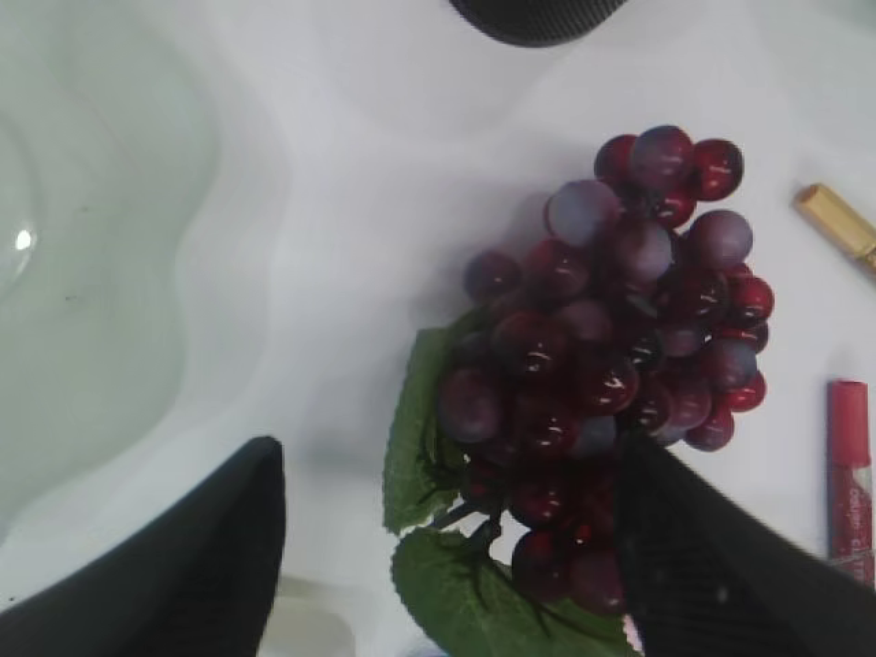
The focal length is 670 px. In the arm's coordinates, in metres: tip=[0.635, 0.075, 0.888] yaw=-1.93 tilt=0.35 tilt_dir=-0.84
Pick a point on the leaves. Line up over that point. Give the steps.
Leaves: at (423, 479)
Going straight down, the gripper lands at: (412, 415)
Error right in the image ≈ 0.004 m
Error up in the image ≈ -0.019 m
Image right, in the arm's axes = (cos(yaw), sin(yaw)) = (cos(-1.93), sin(-1.93)) = (-0.352, -0.936)
Image up, in the arm's axes = (-sin(yaw), cos(yaw)) = (0.936, -0.352)
Move = error right × image right + error up × image up = 0.004 × (-0.352, -0.936) + (-0.019) × (0.936, -0.352) = (-0.019, 0.003) m
Goal = tip + move = (0.635, 0.075) + (-0.019, 0.003) = (0.616, 0.078) m
Length of the move = √((-0.019)² + 0.003²) = 0.019 m
Lined up before moving (within 0.02 m)? 0.019 < 0.02, so yes
